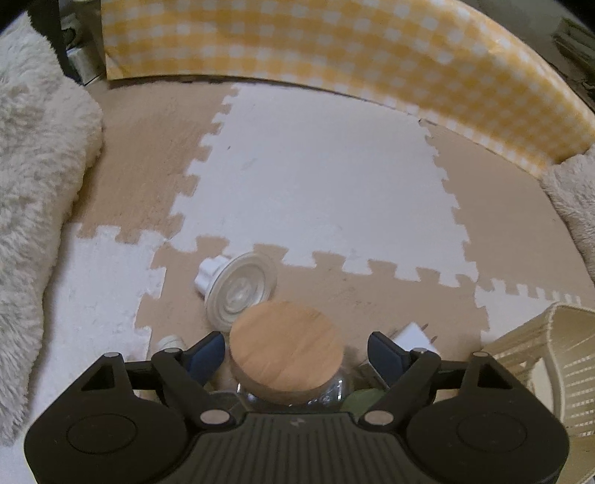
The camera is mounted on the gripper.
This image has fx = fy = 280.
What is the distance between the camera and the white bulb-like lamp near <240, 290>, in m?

0.168

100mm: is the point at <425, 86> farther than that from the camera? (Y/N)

Y

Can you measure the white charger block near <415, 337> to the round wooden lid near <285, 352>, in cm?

9.7

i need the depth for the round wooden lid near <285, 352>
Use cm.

13.0

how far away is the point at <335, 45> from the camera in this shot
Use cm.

27.2

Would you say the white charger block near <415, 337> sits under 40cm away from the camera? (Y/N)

Y

